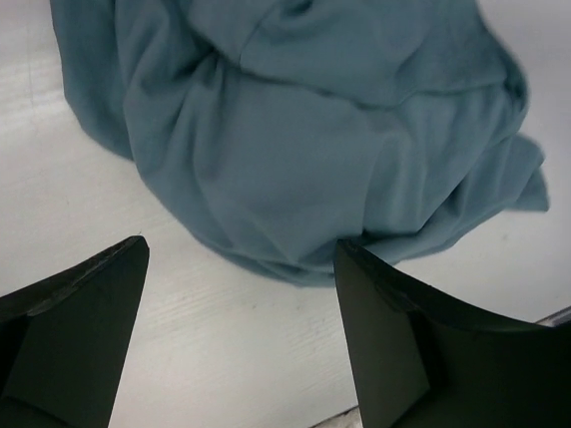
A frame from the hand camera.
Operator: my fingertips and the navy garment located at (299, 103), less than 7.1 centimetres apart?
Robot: No.
